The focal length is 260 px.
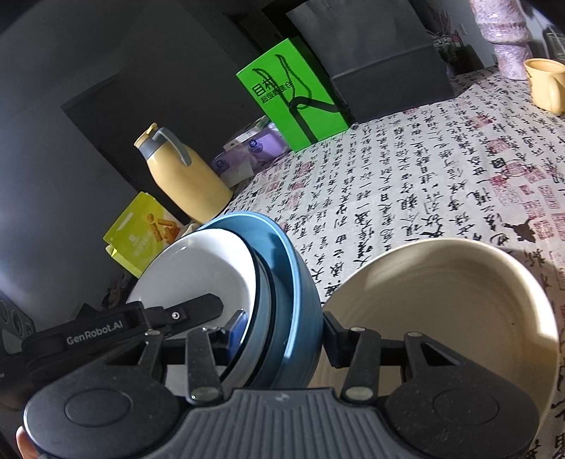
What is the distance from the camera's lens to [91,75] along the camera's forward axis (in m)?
2.06

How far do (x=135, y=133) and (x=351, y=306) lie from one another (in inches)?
136.87

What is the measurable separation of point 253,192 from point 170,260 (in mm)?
534

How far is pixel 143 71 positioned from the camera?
7.613 ft

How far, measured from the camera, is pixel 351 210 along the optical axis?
37.7cm

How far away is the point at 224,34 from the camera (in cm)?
225.1

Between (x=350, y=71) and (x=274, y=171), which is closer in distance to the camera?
(x=350, y=71)

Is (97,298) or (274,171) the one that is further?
(97,298)

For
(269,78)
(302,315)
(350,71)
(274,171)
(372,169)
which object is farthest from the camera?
(274,171)

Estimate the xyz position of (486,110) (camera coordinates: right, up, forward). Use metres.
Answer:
(0.379, 0.270, 0.320)

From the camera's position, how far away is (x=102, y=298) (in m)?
2.15

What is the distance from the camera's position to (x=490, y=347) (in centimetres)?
13.9

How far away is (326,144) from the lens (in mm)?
584

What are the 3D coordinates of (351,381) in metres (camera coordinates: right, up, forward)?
(0.018, -0.034, 0.063)

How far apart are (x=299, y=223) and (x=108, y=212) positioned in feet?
9.04

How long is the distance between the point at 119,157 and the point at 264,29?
3133 millimetres

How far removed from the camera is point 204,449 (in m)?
0.04
